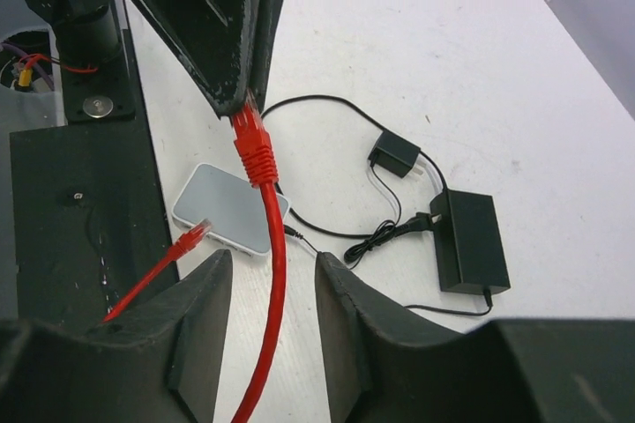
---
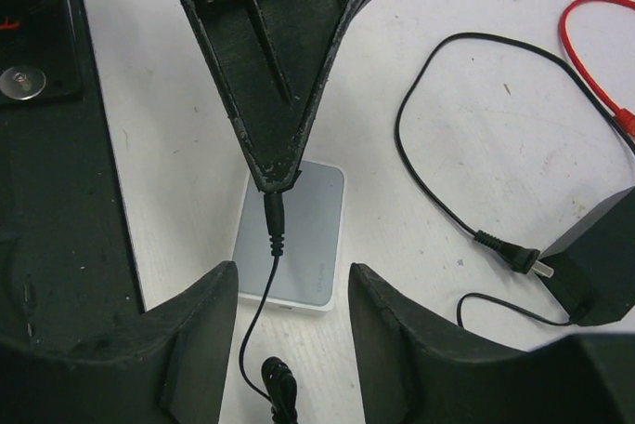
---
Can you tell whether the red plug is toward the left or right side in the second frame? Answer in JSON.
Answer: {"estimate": "right"}
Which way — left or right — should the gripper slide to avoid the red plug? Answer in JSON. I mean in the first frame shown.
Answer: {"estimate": "right"}
